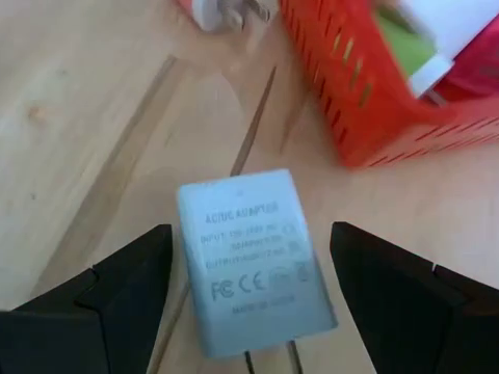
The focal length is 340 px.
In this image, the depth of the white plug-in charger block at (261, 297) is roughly 88 millimetres.
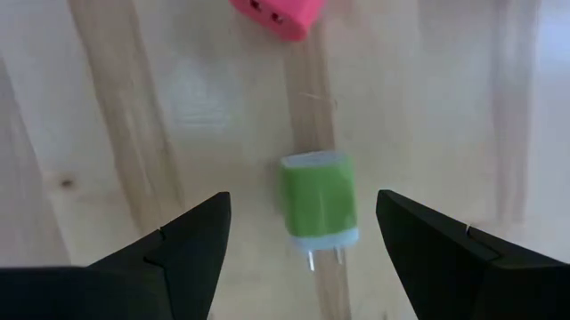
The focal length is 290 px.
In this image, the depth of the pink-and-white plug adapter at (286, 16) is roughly 105 millimetres.
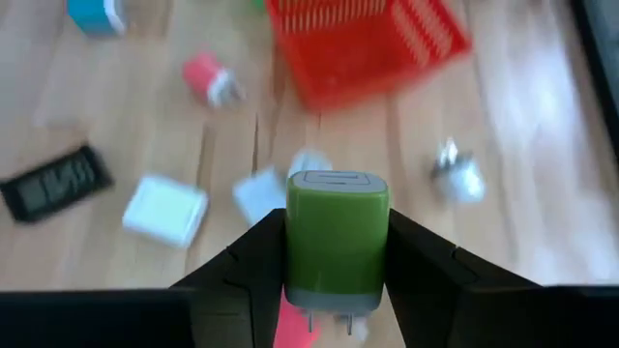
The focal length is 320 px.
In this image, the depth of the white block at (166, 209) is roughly 225 millimetres.
